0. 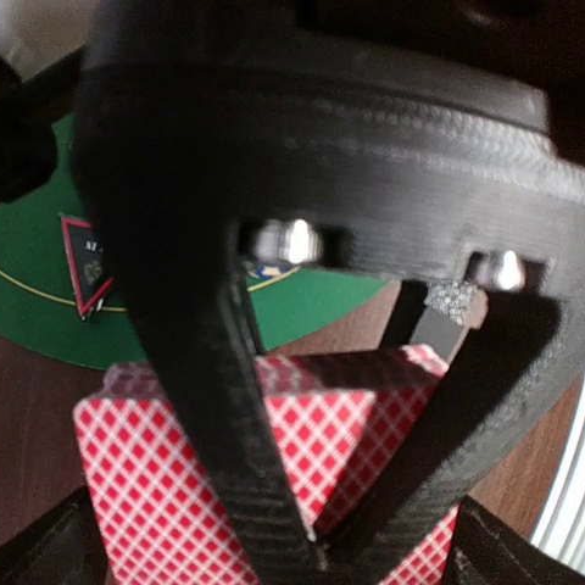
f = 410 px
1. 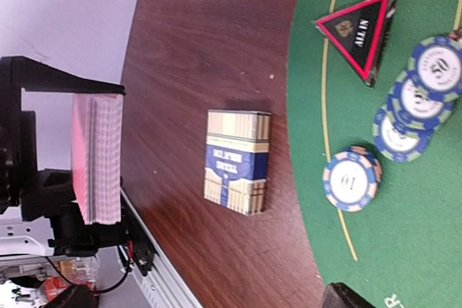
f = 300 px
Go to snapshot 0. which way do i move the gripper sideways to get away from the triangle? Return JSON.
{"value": "right"}
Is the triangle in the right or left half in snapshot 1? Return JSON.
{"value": "right"}
